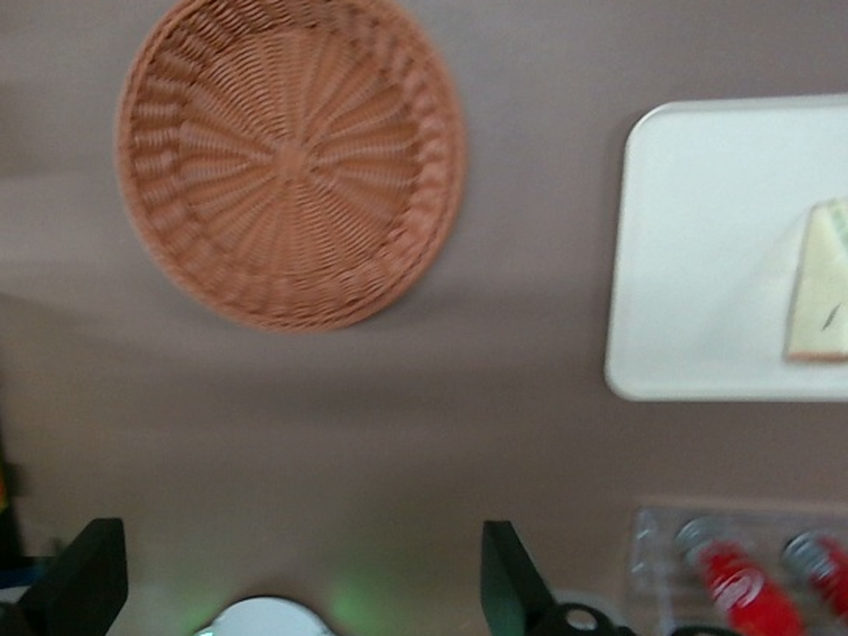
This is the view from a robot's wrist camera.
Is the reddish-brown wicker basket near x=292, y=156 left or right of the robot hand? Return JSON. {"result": "left"}
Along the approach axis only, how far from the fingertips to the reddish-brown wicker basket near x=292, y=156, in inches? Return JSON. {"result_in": 15.8}
